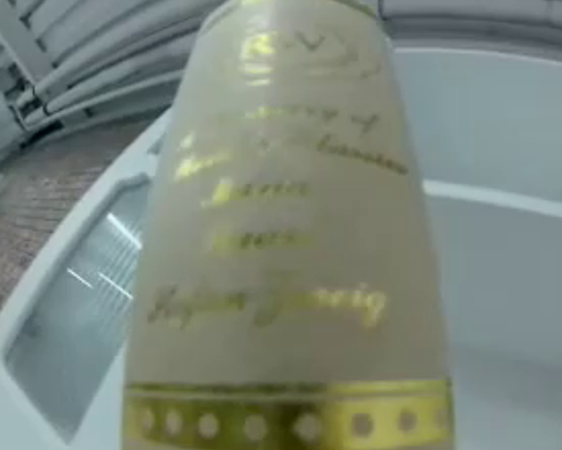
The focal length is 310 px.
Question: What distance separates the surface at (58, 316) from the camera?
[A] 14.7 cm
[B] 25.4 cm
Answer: B

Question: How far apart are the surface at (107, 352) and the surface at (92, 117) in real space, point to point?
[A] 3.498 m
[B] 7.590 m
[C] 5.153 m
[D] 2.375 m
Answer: D

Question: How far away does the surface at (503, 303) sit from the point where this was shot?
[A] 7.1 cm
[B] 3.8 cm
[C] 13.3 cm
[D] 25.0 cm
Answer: D

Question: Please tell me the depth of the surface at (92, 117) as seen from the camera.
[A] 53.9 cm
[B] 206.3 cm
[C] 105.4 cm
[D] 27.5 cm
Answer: B

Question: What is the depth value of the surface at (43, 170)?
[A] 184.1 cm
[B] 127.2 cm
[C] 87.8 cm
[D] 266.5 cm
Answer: A

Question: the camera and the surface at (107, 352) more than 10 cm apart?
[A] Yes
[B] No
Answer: A

